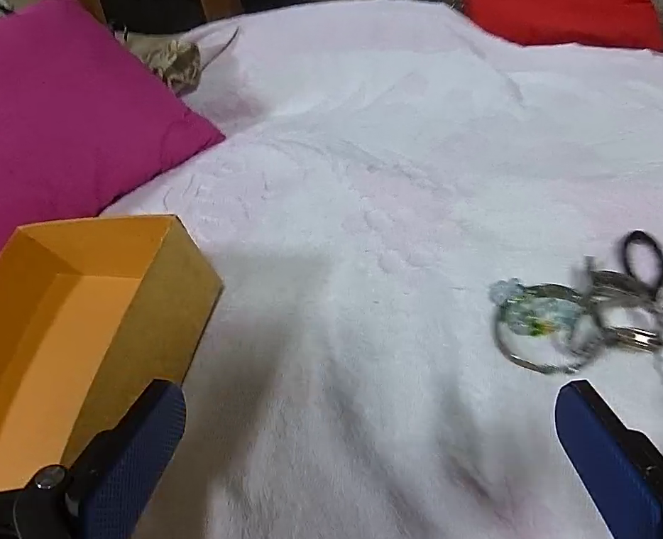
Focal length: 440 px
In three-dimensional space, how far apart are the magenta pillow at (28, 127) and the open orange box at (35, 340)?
22.2 centimetres.
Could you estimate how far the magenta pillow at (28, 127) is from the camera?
35.2 centimetres.
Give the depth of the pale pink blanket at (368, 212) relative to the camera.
31.0 centimetres.
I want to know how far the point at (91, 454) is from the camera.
7.7 centimetres.
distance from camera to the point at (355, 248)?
28.8 centimetres.
